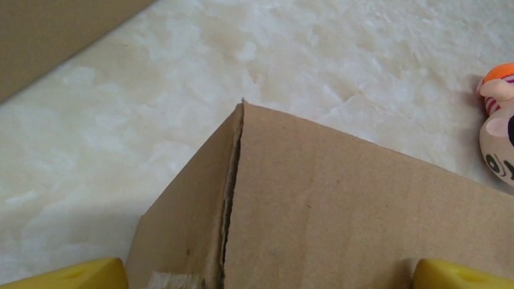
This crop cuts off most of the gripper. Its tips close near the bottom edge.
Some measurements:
Along the gripper's pointing direction, would the plush toy lie beyond a 4 inches advance? Answer yes or no.
Answer: Yes.
What's the planar correction from the current tool axis to the box at <303, 221>? In inches, please.
Answer: Needs 0.3 inches to the right and 0.7 inches up to point at the box at <303, 221>.
what depth is the box at <303, 221> at
In inches, please.
Answer: 3.4 inches or so.
The plush toy sideways from the fingers: how far? In inches, please.
Answer: It's 10.0 inches to the right.
